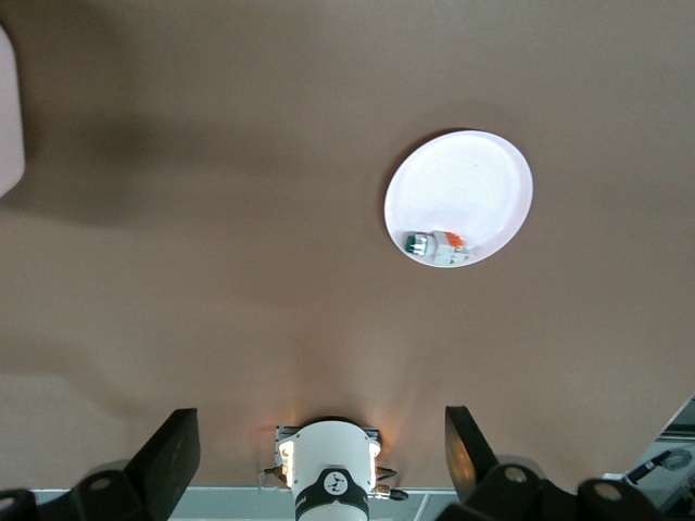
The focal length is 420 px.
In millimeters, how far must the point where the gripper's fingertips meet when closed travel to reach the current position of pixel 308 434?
626

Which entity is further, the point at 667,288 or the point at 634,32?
the point at 667,288

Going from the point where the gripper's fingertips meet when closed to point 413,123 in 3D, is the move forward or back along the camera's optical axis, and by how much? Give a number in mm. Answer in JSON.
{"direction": "forward", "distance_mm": 320}

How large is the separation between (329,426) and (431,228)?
1.334 feet

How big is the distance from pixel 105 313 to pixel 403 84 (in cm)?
50.9

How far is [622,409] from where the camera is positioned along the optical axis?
802mm

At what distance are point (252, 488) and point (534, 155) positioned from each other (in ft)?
2.692

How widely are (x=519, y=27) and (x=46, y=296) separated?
68.2 cm

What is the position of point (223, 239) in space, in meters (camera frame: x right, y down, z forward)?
(-0.165, -0.030, 0.547)

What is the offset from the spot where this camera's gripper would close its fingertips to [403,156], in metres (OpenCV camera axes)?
(0.075, -0.186, 0.340)

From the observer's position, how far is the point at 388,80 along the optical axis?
1.499ft

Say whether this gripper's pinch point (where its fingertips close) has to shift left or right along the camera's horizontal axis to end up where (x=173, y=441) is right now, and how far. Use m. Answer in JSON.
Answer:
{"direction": "left", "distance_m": 0.043}

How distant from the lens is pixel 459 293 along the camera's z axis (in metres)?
0.621

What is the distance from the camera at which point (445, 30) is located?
0.434m

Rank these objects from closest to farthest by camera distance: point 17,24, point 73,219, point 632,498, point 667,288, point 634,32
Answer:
point 632,498
point 17,24
point 634,32
point 73,219
point 667,288

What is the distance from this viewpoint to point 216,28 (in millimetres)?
420

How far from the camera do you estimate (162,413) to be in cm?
72.2

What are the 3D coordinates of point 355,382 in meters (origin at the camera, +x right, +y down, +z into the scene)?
(0.010, 0.204, 0.710)

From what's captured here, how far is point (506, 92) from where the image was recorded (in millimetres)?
471

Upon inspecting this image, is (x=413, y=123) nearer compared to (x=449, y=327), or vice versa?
(x=413, y=123)

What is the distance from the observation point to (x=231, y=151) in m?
0.487

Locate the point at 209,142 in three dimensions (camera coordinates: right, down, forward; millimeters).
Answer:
(-161, -137, 480)

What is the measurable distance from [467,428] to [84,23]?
499mm

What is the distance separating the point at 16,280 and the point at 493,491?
2.194 ft

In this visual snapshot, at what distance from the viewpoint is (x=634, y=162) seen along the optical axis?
526mm

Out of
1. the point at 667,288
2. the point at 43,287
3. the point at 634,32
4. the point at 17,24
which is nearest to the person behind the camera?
the point at 17,24

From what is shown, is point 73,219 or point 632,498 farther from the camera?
point 73,219
